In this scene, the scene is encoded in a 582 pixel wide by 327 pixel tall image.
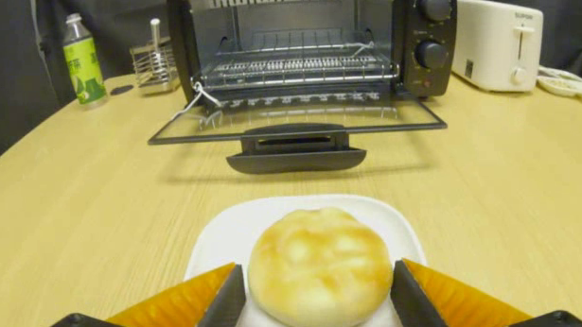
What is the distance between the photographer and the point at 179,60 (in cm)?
33.3

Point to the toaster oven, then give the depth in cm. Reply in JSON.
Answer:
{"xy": [312, 35], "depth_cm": 51.0}

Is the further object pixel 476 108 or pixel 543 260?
pixel 476 108

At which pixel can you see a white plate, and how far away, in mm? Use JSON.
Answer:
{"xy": [219, 248], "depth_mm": 188}

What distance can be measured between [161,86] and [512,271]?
54.9 centimetres

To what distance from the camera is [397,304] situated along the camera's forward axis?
126 mm

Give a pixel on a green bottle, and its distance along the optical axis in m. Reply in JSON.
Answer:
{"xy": [83, 60], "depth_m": 0.422}

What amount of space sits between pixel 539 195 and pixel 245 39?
52.4cm

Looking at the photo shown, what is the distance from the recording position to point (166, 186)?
0.263m

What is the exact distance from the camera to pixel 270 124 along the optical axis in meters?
0.353

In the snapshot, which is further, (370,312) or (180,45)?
(180,45)

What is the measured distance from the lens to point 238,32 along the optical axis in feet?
1.637

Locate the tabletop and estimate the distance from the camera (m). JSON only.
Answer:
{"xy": [558, 200], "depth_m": 0.184}

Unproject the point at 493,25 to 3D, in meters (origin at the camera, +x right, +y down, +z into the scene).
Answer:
(0.283, -0.223, 0.315)

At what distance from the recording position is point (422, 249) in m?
0.173

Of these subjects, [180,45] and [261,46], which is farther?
[261,46]

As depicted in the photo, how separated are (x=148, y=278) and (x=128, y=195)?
113 mm

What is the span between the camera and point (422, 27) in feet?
0.953

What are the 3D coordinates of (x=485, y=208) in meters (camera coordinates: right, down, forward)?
(0.148, 0.042, 0.198)

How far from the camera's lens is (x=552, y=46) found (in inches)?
24.72

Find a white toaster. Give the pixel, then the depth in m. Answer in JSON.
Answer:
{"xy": [498, 44], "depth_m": 0.329}

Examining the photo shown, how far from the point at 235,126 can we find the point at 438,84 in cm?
25.8

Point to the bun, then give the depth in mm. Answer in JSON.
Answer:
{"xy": [320, 267], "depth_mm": 130}
